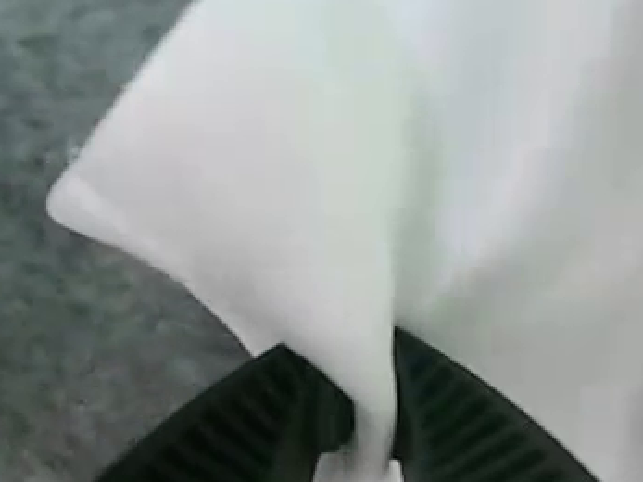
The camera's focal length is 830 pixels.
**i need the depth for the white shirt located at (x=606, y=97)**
It's 9.1cm away.

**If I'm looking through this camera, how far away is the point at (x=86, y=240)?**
It's about 11.9cm away.

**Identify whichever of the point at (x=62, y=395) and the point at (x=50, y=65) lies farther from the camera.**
The point at (x=62, y=395) is farther.

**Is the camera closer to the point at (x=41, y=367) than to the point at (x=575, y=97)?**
No

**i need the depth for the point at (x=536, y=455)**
It's roughly 9.7cm from the lens.

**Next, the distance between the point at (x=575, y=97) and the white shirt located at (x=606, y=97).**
My estimate is 0.4cm.

